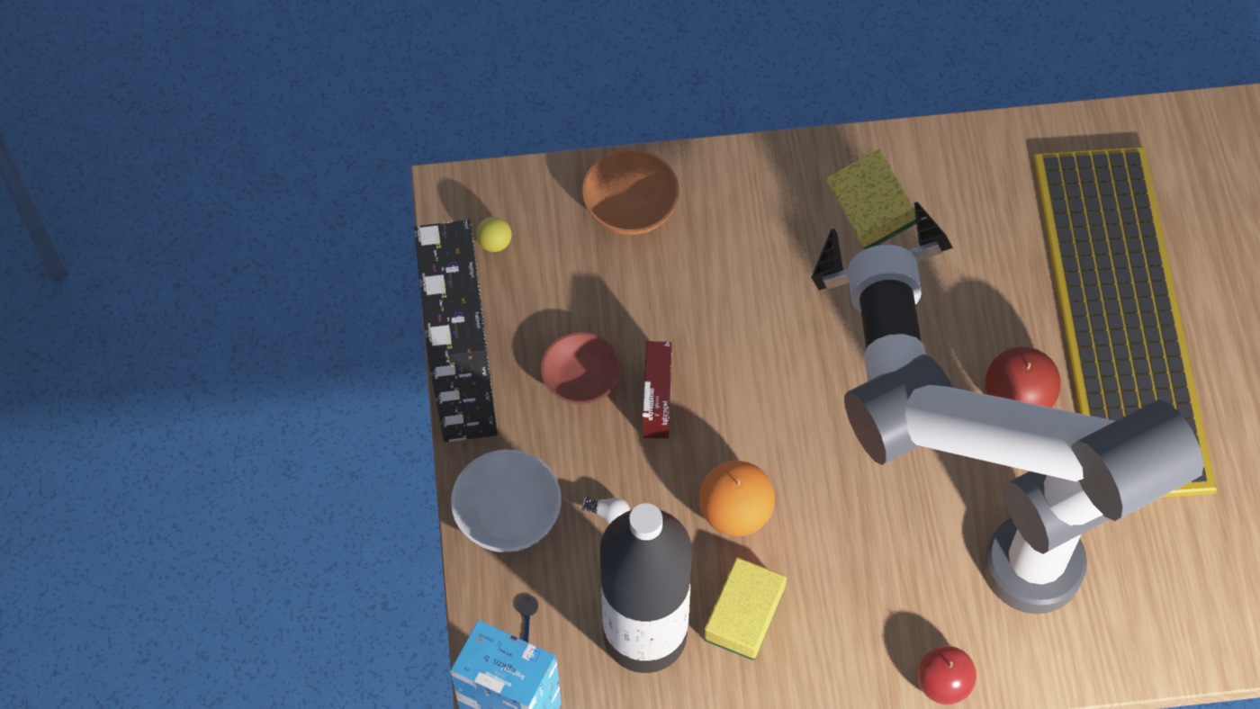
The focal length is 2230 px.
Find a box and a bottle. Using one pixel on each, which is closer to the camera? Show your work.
Box: pixel (657, 390), depth ≈ 238.5 cm
Bottle: pixel (645, 588), depth ≈ 209.9 cm
Comparison: 209.9 < 238.5
Closer to the camera: bottle
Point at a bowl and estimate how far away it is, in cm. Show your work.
Pixel: (580, 368)
Opposite edges: (541, 367), (620, 367)
Apparent size = 620 − 541 = 79 px
True size ≈ 8.7 cm
Depth = focal length × true size ÷ apparent size = 2230 × 8.7 ÷ 79 = 245.6 cm
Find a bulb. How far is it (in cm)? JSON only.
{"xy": [606, 507], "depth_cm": 236.5}
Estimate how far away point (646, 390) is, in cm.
238.5
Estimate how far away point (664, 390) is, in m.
2.385
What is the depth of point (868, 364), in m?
2.196
